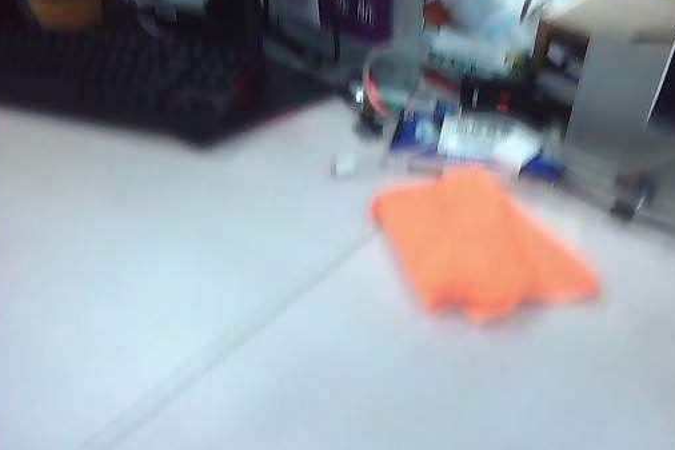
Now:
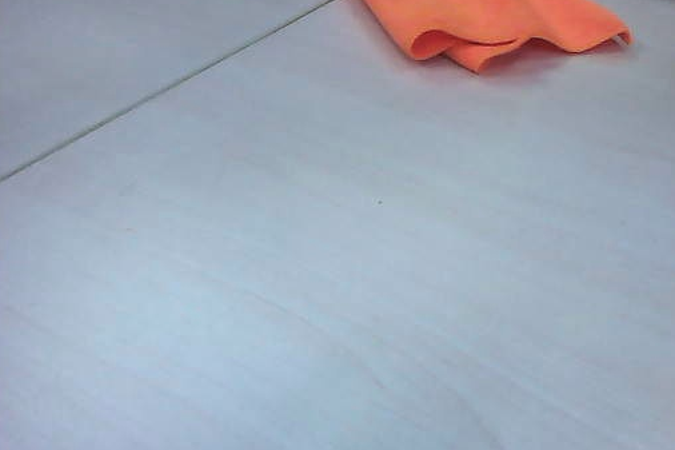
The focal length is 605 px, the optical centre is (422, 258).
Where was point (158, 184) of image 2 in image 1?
[235, 442]
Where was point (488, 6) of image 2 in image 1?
[491, 260]
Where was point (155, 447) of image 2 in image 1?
out of view
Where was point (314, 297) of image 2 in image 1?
out of view
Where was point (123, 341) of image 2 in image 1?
out of view
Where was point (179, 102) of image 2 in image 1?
[250, 353]
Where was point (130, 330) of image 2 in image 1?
out of view
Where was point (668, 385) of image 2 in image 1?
out of view
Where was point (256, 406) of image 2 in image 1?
out of view
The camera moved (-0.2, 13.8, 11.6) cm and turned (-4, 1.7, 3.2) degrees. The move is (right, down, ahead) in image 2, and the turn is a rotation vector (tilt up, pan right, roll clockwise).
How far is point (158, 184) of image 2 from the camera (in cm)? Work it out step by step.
Same point in image 1: (235, 442)
Lens distortion: small
Without the rotation = (235, 442) rotated by (4, -1.7, -3.2) degrees = (228, 409)
Disparity in y = 409 - 184 = 225 px
Pixels from centre = 409 - 258 = 151 px
Depth = (focal length × move down - pixels from centre × move ahead) / disparity = (605 × 13.8 - 151 × 11.6) / 225 = (8349 - 1751.6) / 225 = 6597.4 / 225 = 29.3 cm
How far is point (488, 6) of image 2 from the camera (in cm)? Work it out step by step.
Same point in image 1: (491, 260)
Lens distortion: small
Without the rotation = (491, 260) rotated by (4, -1.7, -3.2) degrees = (472, 214)
Disparity in y = 214 - 6 = 208 px
Pixels from centre = 214 - 258 = -44 px
Depth = (focal length × move down - pixels from centre × move ahead) / disparity = (605 × 13.8 - (-44) × 11.6) / 208 = (8349 - (-510.4)) / 208 = 8859.4 / 208 = 42.6 cm
